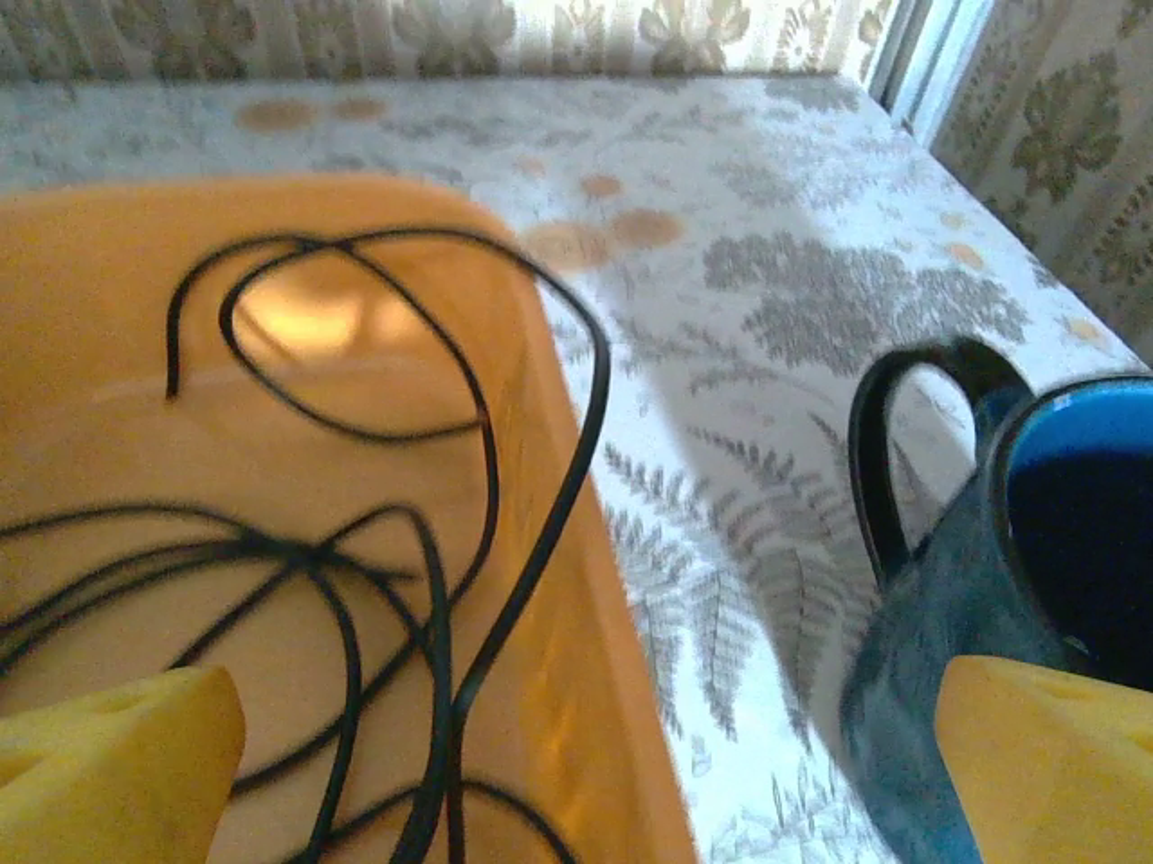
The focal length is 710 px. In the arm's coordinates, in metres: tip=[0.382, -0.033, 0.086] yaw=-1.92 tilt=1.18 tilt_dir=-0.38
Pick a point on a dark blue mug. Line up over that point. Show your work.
Dark blue mug: pixel (1009, 594)
Spot straight below the gripper: (576, 769)
Error right in the image ~ 0.059 m
Error up in the image ~ 0.012 m
Image right, in the arm's axes = (cos(yaw), sin(yaw)) = (cos(-1.92), sin(-1.92)) = (-0.342, -0.940)
Image up, in the arm's axes = (-sin(yaw), cos(yaw)) = (0.940, -0.342)
Move = error right * image right + error up * image up = 0.059 * (-0.342, -0.940) + 0.012 * (0.940, -0.342) = (-0.009, -0.060) m
Target = tip + move = (0.382, -0.033) + (-0.009, -0.060) = (0.373, -0.093) m
Length of the move = sqrt((-0.009)**2 + (-0.060)**2) = 0.061 m
Lined up before the move (within 0.02 m)? 0.061 >= 0.02, so no
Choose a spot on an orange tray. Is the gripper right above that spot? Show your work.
Orange tray: pixel (595, 719)
Spot straight below the gripper: (576, 769)
Error right in the image ~ 0.003 m
Error up in the image ~ 0.005 m
Image right, in the arm's axes = (cos(yaw), sin(yaw)) = (cos(-1.92), sin(-1.92)) = (-0.342, -0.940)
Image up, in the arm's axes = (-sin(yaw), cos(yaw)) = (0.940, -0.342)
Move = error right * image right + error up * image up = 0.003 * (-0.342, -0.940) + 0.005 * (0.940, -0.342) = (0.004, -0.005) m
Target = tip + move = (0.382, -0.033) + (0.004, -0.005) = (0.386, -0.038) m
Length of the move = sqrt(0.004**2 + (-0.005)**2) = 0.006 m
Lined up (within 0.02 m)? 0.006 < 0.02, so yes
